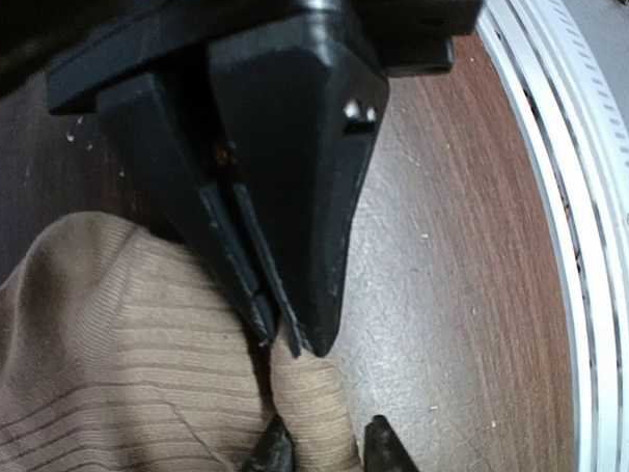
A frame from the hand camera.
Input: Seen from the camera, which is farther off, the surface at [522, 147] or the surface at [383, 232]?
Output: I think the surface at [522, 147].
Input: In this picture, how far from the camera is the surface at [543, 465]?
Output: 4.7 inches from the camera.
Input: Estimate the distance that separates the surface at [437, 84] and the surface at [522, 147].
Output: It's about 2.1 inches.
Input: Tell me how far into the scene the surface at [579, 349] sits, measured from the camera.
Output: Its depth is about 5.3 inches.
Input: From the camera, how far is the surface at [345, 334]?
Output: I'd say 4.4 inches.
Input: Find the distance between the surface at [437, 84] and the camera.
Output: About 5.7 inches.
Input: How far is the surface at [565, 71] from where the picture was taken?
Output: 6.8 inches from the camera.
